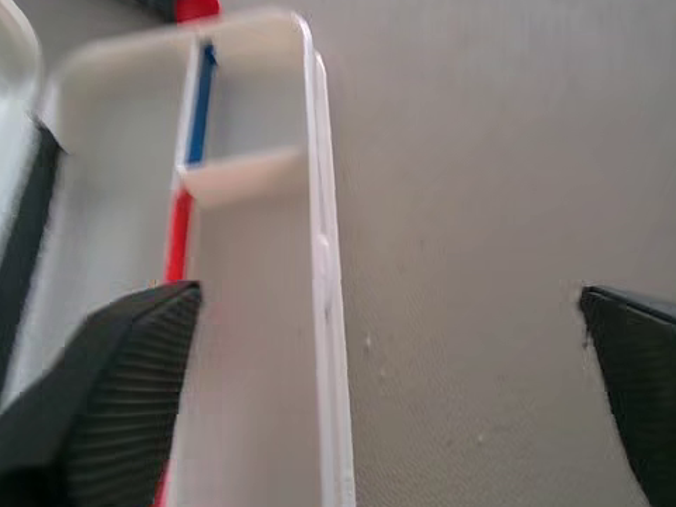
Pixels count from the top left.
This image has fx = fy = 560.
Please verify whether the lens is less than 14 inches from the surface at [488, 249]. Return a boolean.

true

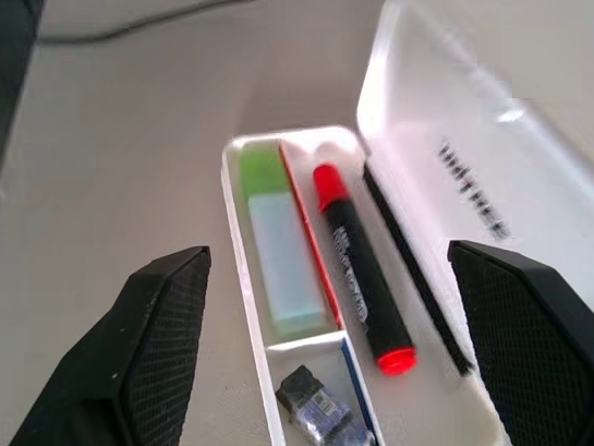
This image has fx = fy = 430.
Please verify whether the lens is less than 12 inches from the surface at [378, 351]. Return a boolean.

true

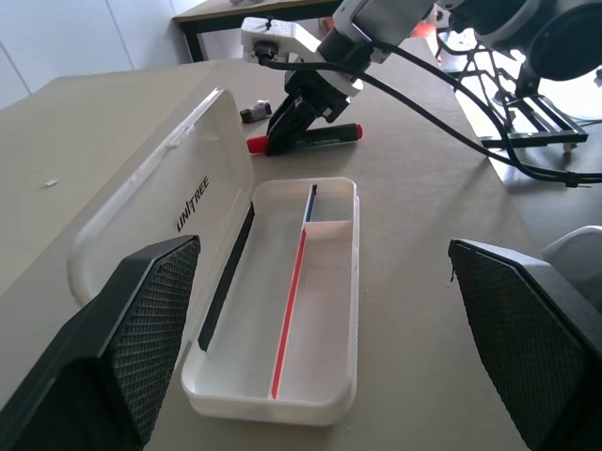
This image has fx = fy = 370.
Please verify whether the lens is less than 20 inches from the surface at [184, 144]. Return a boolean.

true

